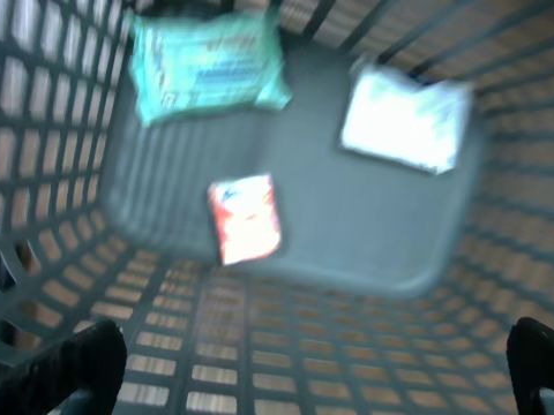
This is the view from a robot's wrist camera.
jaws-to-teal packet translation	left 9cm, then up 4cm, then forward 25cm
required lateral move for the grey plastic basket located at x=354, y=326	right
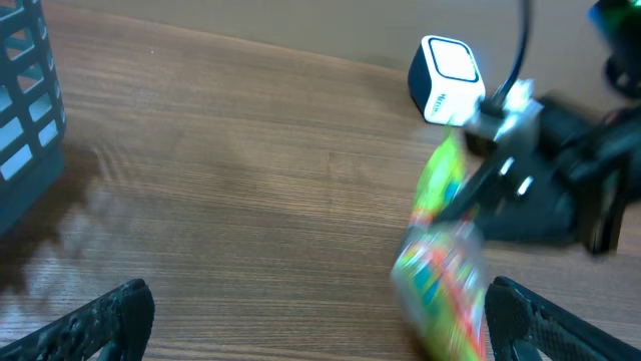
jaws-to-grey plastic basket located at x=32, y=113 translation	left 19cm, then up 2cm, then forward 14cm
